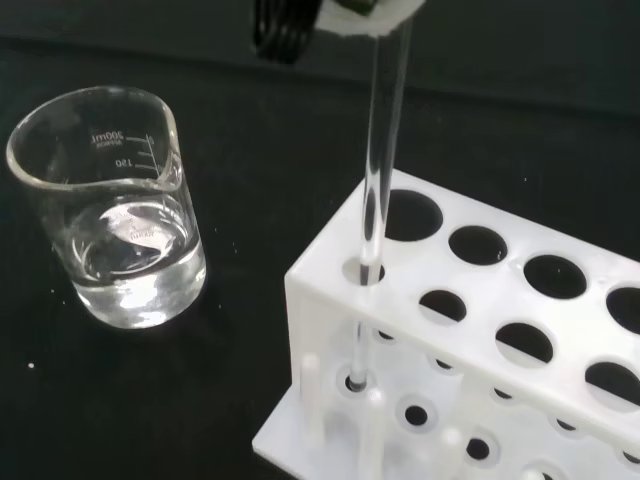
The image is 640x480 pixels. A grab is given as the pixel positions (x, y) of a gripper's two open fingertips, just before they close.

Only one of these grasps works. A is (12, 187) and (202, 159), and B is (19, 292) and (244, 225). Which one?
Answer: A

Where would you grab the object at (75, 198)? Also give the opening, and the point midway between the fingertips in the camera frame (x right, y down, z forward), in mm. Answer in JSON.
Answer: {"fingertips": [[4, 216], [207, 156]], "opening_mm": 89, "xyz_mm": [-94, -25, 272]}

